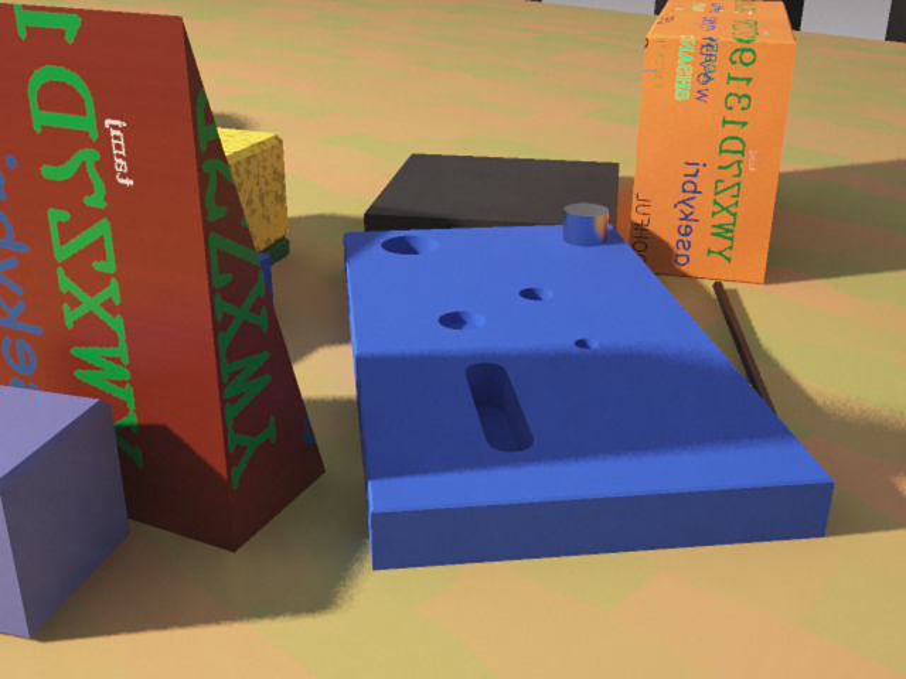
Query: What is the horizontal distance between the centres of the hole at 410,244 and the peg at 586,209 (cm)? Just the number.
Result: 5
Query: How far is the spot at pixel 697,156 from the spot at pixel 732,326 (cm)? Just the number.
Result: 6
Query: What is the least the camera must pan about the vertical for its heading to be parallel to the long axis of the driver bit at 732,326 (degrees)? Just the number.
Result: 5
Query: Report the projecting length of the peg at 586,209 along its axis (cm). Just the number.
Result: 1
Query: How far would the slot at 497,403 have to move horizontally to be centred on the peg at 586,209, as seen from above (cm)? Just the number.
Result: 11
